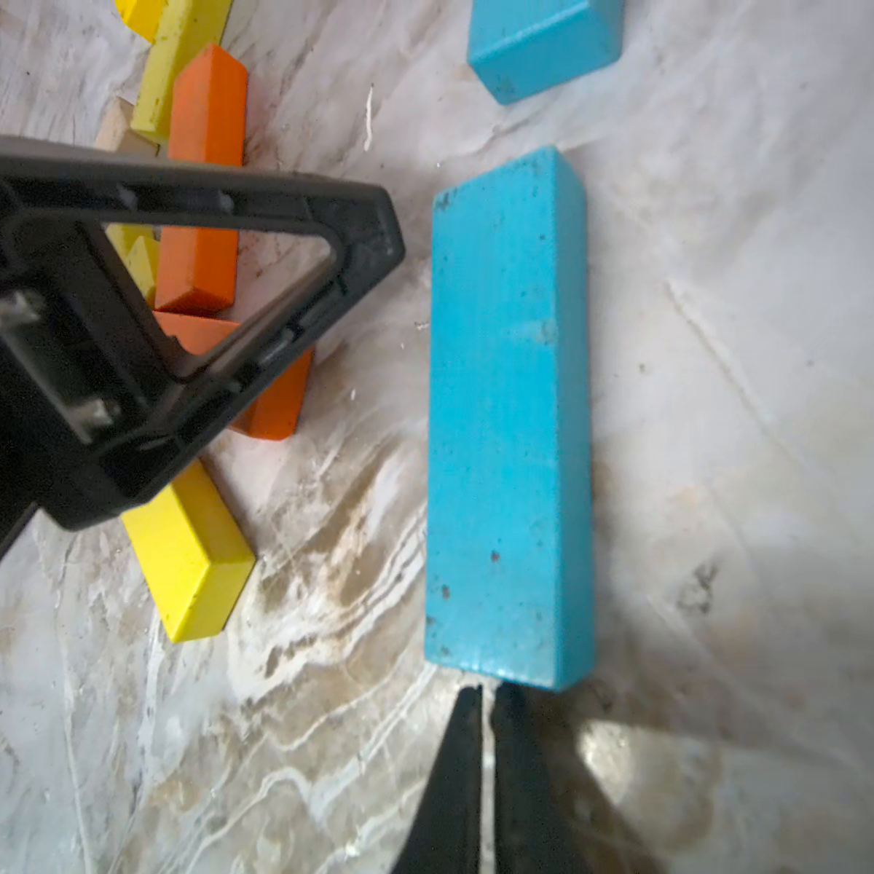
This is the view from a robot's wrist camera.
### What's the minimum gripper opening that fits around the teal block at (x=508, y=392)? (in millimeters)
around 30 millimeters

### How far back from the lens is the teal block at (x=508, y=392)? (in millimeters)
around 88 millimeters

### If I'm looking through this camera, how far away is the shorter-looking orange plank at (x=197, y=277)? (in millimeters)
around 163 millimeters

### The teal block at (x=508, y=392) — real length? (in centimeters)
around 8.7 centimeters

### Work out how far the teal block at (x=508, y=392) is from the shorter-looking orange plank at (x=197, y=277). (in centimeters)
around 13.3 centimeters

